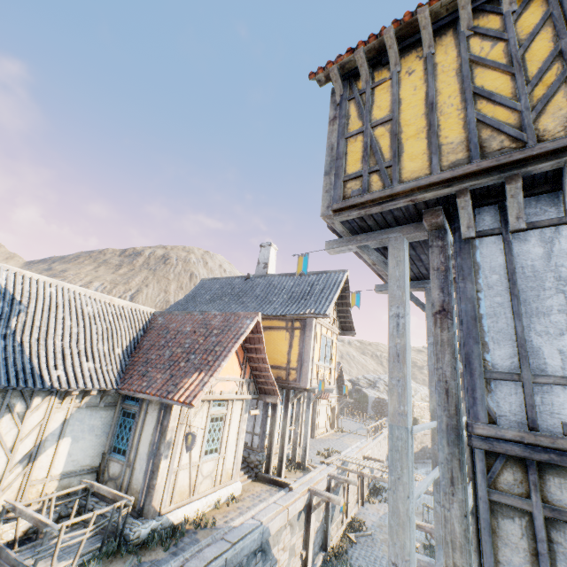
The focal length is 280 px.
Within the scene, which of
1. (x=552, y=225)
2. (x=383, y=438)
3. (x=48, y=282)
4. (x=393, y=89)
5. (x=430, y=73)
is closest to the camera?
(x=552, y=225)

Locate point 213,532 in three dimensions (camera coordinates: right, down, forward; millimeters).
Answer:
(-1934, 6910, 7883)

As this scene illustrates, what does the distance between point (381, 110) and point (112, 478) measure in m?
11.3

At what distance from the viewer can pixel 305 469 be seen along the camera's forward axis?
1408cm

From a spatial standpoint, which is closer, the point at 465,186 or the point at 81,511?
the point at 465,186

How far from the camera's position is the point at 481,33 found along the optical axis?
4023 mm

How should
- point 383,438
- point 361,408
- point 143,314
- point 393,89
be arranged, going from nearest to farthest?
point 393,89
point 143,314
point 383,438
point 361,408

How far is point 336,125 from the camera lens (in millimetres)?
5320

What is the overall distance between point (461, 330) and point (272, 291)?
486 inches

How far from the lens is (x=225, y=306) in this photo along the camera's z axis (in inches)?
607

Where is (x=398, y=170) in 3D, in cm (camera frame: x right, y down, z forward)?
(168, -166, 416)

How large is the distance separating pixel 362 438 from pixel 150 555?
71.1 ft

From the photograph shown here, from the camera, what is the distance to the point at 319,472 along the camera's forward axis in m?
13.6

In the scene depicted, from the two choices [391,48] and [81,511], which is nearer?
[391,48]

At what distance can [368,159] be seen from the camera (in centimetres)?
453

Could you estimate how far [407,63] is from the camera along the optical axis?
4715mm

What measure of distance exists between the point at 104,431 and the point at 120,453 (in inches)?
36.4

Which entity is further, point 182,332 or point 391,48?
point 182,332

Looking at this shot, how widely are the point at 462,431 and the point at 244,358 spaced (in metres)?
8.38

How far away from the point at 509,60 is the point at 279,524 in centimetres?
1242

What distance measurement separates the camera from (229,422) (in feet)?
33.9

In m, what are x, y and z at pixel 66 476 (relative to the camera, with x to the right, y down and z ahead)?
(-5.92, 5.27, 7.75)

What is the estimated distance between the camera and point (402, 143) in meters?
4.27
